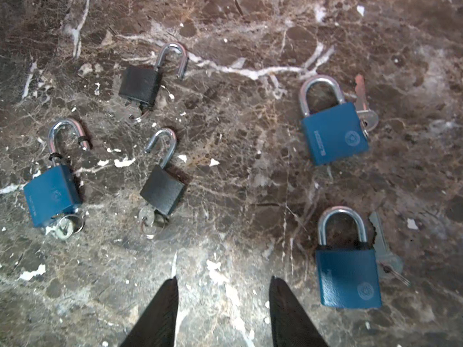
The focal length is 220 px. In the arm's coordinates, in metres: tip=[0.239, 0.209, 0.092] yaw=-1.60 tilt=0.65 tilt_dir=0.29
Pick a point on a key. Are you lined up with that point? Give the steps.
Key: pixel (386, 258)
Going straight down, the gripper lands at: (242, 249)
Offset right in the picture: about 0.102 m
Offset up in the picture: about -0.002 m
Picture right, in the arm's axes = (cos(yaw), sin(yaw)) = (cos(-1.60), sin(-1.60)) = (-0.029, -1.000)
Picture up, in the arm's axes = (-sin(yaw), cos(yaw)) = (1.000, -0.029)
Move = offset right * picture right + offset up * picture up = 0.102 * (-0.029, -1.000) + (-0.002) * (1.000, -0.029) = (-0.005, -0.102) m
Goal = tip + move = (0.239, 0.209) + (-0.005, -0.102) = (0.234, 0.107) m
Length of the move = sqrt((-0.005)^2 + (-0.102)^2) = 0.102 m
Lined up (within 0.02 m)? 0.102 >= 0.02, so no
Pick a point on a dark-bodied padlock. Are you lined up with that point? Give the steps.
Dark-bodied padlock: pixel (345, 267)
Going straight down, the gripper lands at: (242, 249)
Offset right in the picture: about 0.071 m
Offset up in the picture: about -0.006 m
Picture right, in the arm's axes = (cos(yaw), sin(yaw)) = (cos(-1.60), sin(-1.60)) = (-0.029, -1.000)
Picture up, in the arm's axes = (-sin(yaw), cos(yaw)) = (1.000, -0.029)
Move = offset right * picture right + offset up * picture up = 0.071 * (-0.029, -1.000) + (-0.006) * (1.000, -0.029) = (-0.008, -0.071) m
Goal = tip + move = (0.239, 0.209) + (-0.008, -0.071) = (0.231, 0.138) m
Length of the move = sqrt((-0.008)^2 + (-0.071)^2) = 0.071 m
Lined up (within 0.02 m)? 0.071 >= 0.02, so no
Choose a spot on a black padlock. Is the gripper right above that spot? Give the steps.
Black padlock: pixel (139, 89)
Going straight down, the gripper lands at: (242, 249)
Offset right in the picture: about -0.087 m
Offset up in the picture: about 0.128 m
Picture right, in the arm's axes = (cos(yaw), sin(yaw)) = (cos(-1.60), sin(-1.60)) = (-0.029, -1.000)
Picture up, in the arm's axes = (-sin(yaw), cos(yaw)) = (1.000, -0.029)
Move = offset right * picture right + offset up * picture up = -0.087 * (-0.029, -1.000) + 0.128 * (1.000, -0.029) = (0.131, 0.083) m
Goal = tip + move = (0.239, 0.209) + (0.131, 0.083) = (0.370, 0.292) m
Length of the move = sqrt(0.131^2 + 0.083^2) = 0.155 m
Lined up (within 0.02 m)? 0.155 >= 0.02, so no
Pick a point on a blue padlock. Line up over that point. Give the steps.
Blue padlock: pixel (51, 192)
Going straight down, the gripper lands at: (242, 249)
Offset right in the picture: about -0.169 m
Offset up in the picture: about 0.043 m
Picture right, in the arm's axes = (cos(yaw), sin(yaw)) = (cos(-1.60), sin(-1.60)) = (-0.029, -1.000)
Picture up, in the arm's axes = (-sin(yaw), cos(yaw)) = (1.000, -0.029)
Move = offset right * picture right + offset up * picture up = -0.169 * (-0.029, -1.000) + 0.043 * (1.000, -0.029) = (0.048, 0.168) m
Goal = tip + move = (0.239, 0.209) + (0.048, 0.168) = (0.287, 0.377) m
Length of the move = sqrt(0.048^2 + 0.168^2) = 0.175 m
Lined up before moving (within 0.02 m)? 0.175 >= 0.02, so no
